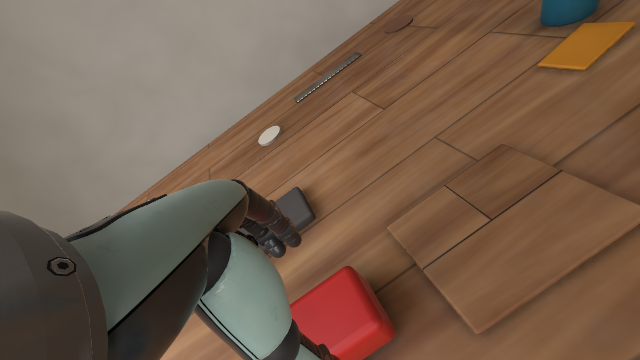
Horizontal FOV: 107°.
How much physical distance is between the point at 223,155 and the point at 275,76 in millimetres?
1010

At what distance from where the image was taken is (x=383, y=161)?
1.124 ft

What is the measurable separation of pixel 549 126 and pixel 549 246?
14.6 centimetres

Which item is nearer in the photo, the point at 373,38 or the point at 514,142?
the point at 514,142

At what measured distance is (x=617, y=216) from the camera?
0.18m

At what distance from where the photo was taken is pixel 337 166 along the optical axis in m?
0.38

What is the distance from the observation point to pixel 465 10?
0.49 metres

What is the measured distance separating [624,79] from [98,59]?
5.514 feet

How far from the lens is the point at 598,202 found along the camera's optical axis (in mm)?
194

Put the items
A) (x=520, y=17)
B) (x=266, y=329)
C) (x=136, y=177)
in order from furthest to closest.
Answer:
(x=136, y=177) > (x=520, y=17) > (x=266, y=329)

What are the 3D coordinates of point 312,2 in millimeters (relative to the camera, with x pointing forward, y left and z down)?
(1316, 41, -978)

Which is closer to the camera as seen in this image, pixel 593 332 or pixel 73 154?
pixel 593 332

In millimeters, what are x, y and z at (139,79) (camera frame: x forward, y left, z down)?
(1219, 921, -513)

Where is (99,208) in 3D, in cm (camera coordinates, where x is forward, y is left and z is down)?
(148.9, 137.5, 17.8)

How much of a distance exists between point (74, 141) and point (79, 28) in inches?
22.09

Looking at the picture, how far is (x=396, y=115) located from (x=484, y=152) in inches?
5.94

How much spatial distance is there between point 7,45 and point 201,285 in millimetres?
1680

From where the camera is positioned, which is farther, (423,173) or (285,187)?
(285,187)

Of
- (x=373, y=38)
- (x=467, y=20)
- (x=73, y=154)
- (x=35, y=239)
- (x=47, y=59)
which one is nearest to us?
(x=35, y=239)

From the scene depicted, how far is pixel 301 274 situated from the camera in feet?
0.96

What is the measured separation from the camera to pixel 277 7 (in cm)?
127.0

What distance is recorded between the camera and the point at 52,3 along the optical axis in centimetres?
98.1

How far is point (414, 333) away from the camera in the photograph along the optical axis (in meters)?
0.20
